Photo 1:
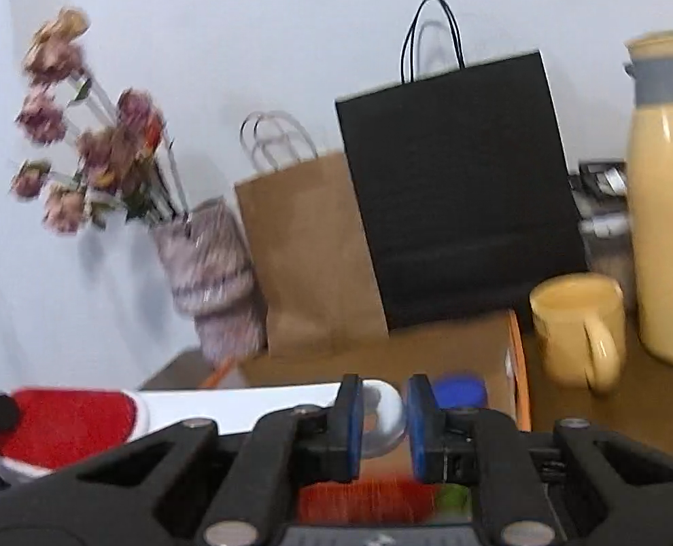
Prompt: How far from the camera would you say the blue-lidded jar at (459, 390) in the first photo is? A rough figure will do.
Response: That's 48cm.

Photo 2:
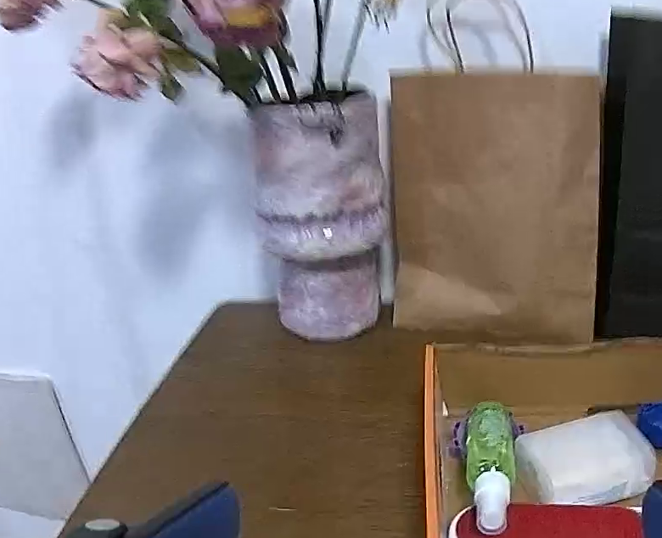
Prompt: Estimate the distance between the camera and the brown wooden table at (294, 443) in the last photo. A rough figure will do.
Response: Close to 50cm.

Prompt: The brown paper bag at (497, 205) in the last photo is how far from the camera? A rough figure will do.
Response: 59cm, roughly.

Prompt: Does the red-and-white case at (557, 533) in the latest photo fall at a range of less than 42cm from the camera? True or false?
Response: True.

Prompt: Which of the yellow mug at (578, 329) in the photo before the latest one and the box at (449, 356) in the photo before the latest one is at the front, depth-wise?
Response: Going with the yellow mug.

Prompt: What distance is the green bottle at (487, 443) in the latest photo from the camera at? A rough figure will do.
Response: Roughly 40cm.

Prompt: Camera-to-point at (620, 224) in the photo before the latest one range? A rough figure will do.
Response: It's roughly 49cm from the lens.

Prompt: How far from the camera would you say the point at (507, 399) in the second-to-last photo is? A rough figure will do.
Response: Somewhere near 46cm.

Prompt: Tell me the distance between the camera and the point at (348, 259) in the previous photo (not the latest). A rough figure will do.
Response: It's roughly 67cm from the lens.

